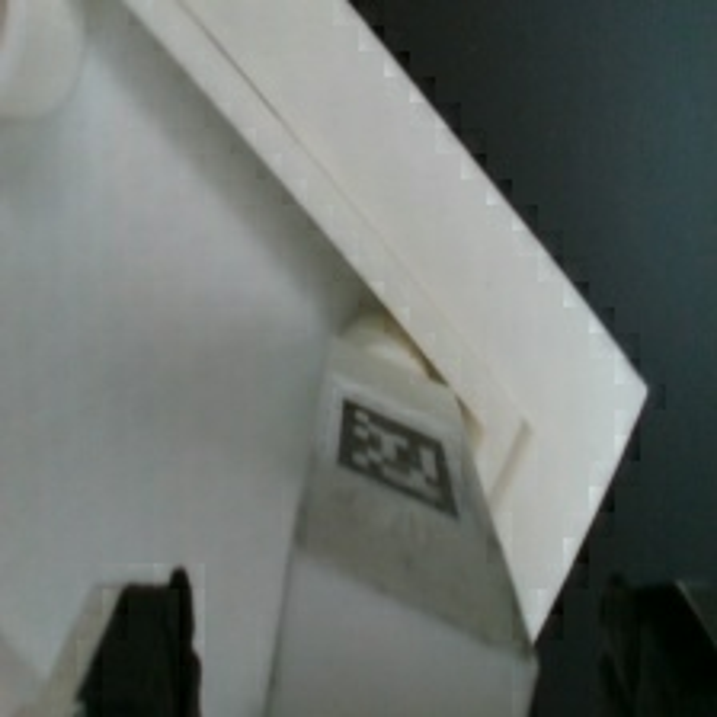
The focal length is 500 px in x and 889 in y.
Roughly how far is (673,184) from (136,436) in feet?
0.533

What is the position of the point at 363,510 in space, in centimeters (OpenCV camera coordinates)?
(0.0, 1.3, 7.4)

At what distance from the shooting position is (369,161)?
11.4 cm

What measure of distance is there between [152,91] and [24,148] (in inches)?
1.54

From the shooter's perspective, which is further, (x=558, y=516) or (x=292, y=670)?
(x=558, y=516)

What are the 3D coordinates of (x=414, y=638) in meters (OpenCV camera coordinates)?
(0.006, 0.020, 0.062)

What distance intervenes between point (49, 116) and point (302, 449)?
8.9 cm

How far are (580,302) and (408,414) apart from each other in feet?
0.146

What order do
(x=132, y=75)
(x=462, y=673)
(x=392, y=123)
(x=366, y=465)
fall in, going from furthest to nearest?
(x=132, y=75)
(x=392, y=123)
(x=366, y=465)
(x=462, y=673)

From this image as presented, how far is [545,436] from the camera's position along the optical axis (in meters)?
0.121

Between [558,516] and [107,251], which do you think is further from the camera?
[107,251]

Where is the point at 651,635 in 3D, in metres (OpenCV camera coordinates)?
(0.042, 0.023, 0.074)

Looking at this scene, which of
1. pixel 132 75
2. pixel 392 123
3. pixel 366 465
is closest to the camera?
pixel 366 465

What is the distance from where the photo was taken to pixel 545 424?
0.396 ft

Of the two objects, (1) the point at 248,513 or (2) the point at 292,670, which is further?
(1) the point at 248,513

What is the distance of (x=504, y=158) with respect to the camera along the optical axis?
0.143 m

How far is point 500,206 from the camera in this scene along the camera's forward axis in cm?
11.4

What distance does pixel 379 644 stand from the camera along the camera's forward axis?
0.062 meters

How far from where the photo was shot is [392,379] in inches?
4.66

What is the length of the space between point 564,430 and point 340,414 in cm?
5.8

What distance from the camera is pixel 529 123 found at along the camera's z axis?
0.464 feet

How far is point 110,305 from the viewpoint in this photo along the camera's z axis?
15.0 centimetres

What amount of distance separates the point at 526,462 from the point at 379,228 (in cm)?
4.8
